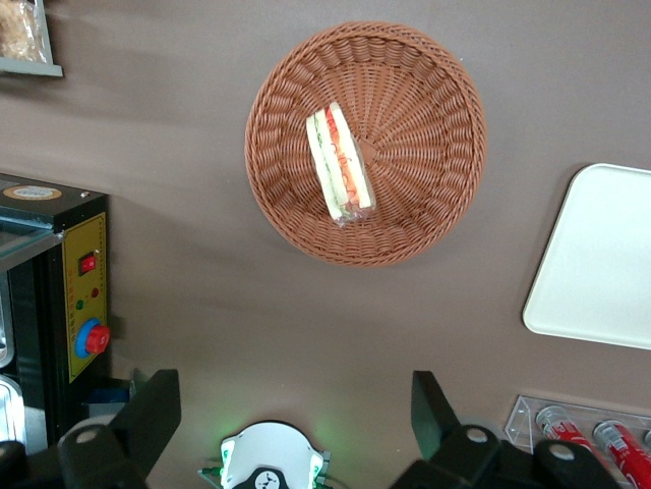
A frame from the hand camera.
[request] sideways and vertical correction to aim the gripper at the basket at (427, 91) (cm)? Leave out the unit. Use signs: + is left and down.
[reply] (-13.8, -19.3)
[request] Determine the axial distance between the fingertips and the basket. In cm, please. Leave out the unit.
[reply] 36.3
